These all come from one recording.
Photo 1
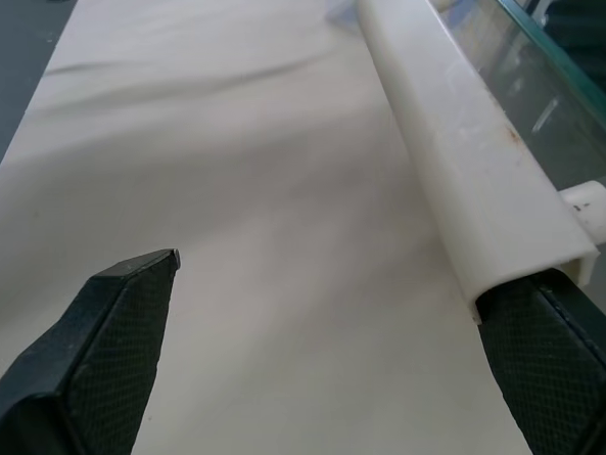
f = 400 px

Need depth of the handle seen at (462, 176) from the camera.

about 8.6 cm

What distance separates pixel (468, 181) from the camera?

about 8.5 cm

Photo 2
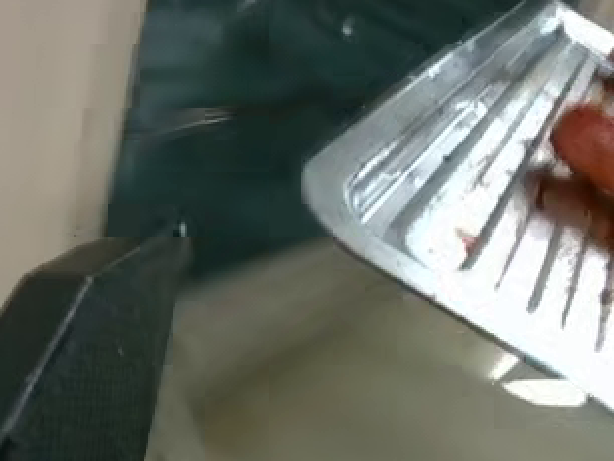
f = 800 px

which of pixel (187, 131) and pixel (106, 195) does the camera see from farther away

pixel (187, 131)

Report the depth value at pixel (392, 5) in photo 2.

about 43.6 cm

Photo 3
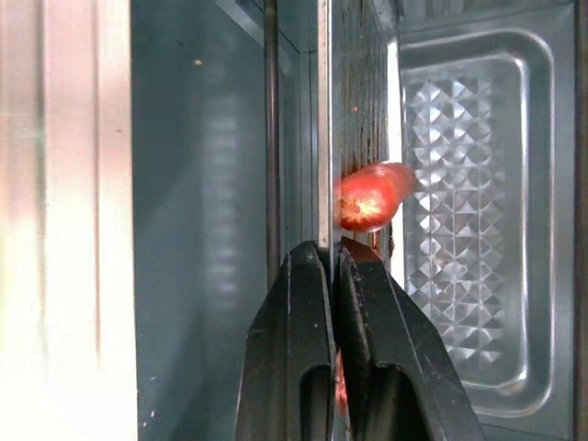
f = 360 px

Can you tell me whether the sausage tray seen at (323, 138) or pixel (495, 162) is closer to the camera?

the sausage tray seen at (323, 138)

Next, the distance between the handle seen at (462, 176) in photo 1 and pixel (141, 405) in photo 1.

about 7.9 cm

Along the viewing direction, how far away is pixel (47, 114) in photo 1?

about 27.5 cm

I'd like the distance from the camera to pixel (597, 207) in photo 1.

about 8.3 cm

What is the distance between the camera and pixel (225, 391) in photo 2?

about 24.7 cm

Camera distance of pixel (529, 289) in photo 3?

about 24.7 cm

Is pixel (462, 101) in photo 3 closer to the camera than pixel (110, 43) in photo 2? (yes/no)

no

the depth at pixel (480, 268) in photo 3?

about 26.4 cm

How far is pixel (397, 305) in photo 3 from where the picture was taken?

about 6.7 cm

